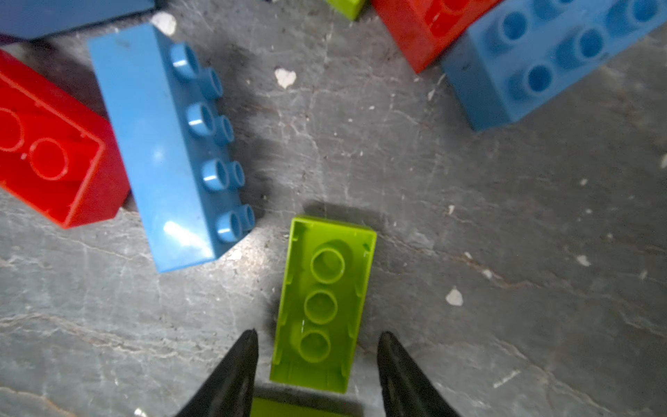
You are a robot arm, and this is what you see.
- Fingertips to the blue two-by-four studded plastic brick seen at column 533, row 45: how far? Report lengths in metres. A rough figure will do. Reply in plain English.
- The blue two-by-four studded plastic brick seen at column 533, row 45 is located 0.12 m from the end effector's fingertips.
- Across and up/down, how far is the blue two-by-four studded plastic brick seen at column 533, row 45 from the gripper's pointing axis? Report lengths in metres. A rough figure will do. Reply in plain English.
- Aligning the claw with the blue two-by-four studded plastic brick seen at column 533, row 45 in the tool frame takes 0.07 m to the right and 0.10 m up.
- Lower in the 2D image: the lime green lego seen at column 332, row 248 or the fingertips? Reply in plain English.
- In the 2D image, the fingertips appear lower than the lime green lego seen at column 332, row 248.
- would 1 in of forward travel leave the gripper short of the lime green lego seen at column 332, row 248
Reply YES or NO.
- NO
